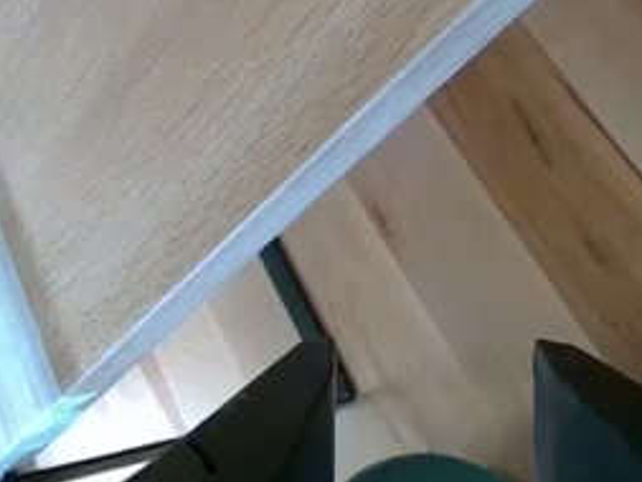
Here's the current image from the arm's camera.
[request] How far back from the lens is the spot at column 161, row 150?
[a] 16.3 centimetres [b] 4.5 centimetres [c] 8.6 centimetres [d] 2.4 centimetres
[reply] [a]
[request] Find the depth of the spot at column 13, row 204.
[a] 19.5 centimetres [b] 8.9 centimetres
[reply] [a]
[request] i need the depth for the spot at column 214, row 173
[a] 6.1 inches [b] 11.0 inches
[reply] [a]
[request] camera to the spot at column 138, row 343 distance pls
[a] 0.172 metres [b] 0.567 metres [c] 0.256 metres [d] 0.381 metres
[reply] [a]
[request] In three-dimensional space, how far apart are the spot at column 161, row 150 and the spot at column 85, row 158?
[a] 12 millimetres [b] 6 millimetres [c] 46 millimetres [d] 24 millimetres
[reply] [d]
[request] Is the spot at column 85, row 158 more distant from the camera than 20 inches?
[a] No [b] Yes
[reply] [a]
